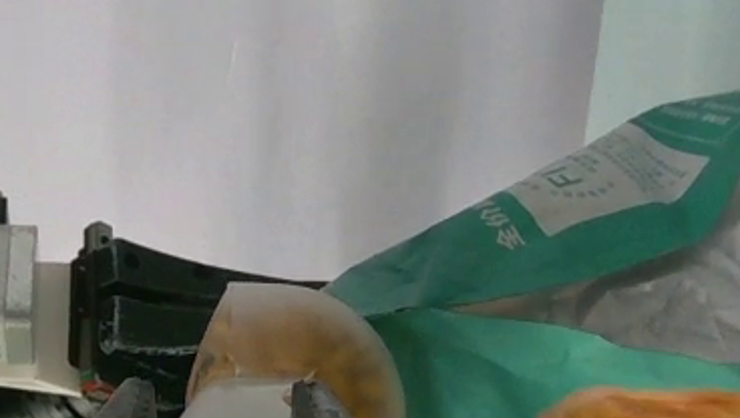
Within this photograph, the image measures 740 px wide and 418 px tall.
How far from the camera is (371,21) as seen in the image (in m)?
0.835

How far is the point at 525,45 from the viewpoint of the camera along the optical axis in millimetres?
875

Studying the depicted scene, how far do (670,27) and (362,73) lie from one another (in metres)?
0.263

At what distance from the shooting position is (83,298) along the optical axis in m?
0.343

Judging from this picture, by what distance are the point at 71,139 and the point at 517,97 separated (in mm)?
431

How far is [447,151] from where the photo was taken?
87.9 centimetres

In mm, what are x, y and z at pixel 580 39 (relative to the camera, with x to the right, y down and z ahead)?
(195, -160, 886)

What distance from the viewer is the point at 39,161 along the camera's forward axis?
0.787 meters

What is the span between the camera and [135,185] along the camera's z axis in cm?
81.2

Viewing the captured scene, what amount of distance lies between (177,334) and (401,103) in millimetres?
540

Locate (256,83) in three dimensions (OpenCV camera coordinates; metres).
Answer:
(-0.109, -0.117, 0.821)

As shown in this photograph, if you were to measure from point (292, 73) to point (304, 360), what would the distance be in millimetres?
680

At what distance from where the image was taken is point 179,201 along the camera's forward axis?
0.824m

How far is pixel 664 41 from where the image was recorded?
750 millimetres

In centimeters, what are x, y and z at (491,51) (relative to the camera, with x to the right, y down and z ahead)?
(11.1, -14.8, 86.9)

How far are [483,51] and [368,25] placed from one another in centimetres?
11.4

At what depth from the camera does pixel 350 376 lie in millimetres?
173
